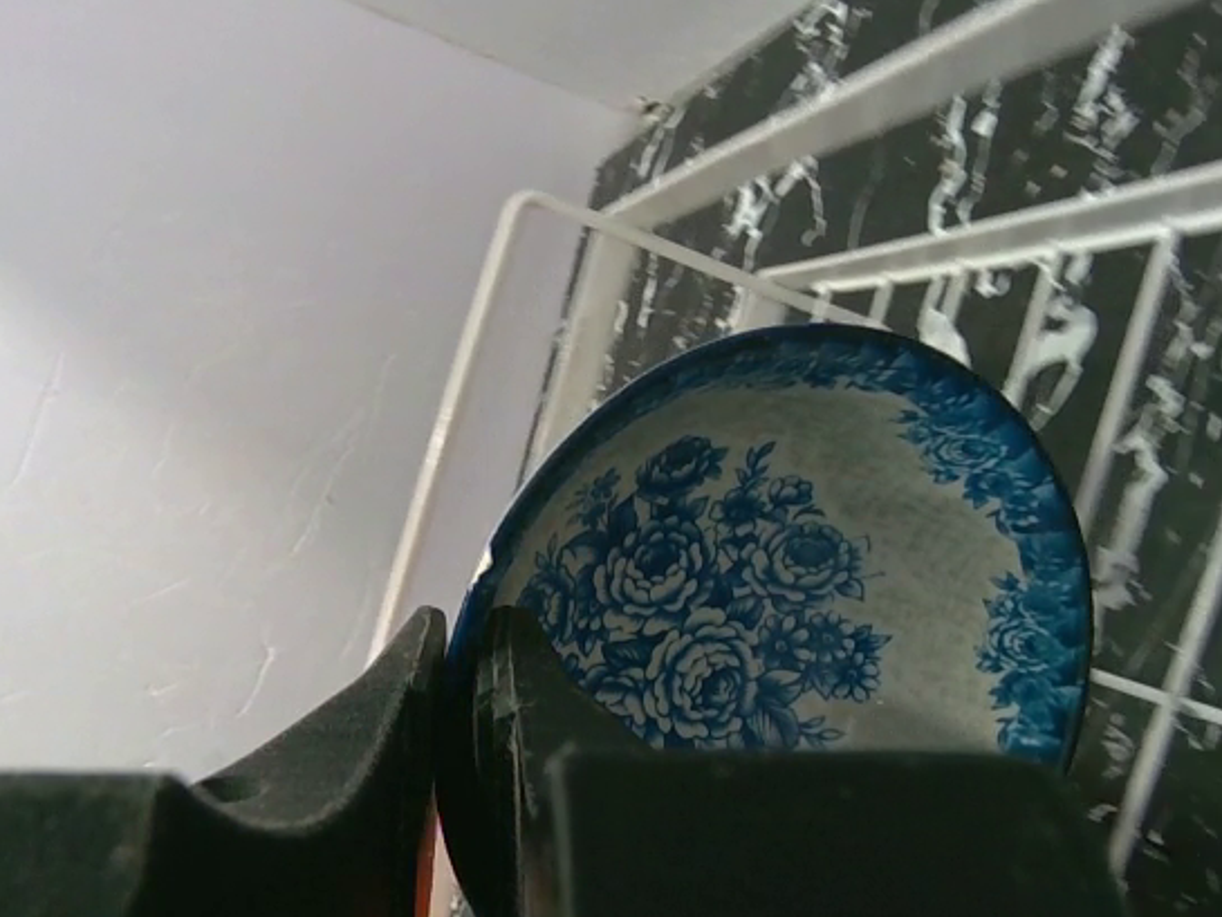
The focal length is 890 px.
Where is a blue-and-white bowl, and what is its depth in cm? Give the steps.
Location: (801, 543)
Edges: (501, 526), (1083, 550)
Span in the image = sqrt((1083 - 501)**2 + (550 - 526)**2) = 582 px
True span ~ 10.3 cm
Depth = focal length * true span / span in the image = 890 * 10.3 / 582 = 15.8 cm
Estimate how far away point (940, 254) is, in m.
0.285
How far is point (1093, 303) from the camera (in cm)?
22.6
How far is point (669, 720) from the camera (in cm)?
17.2
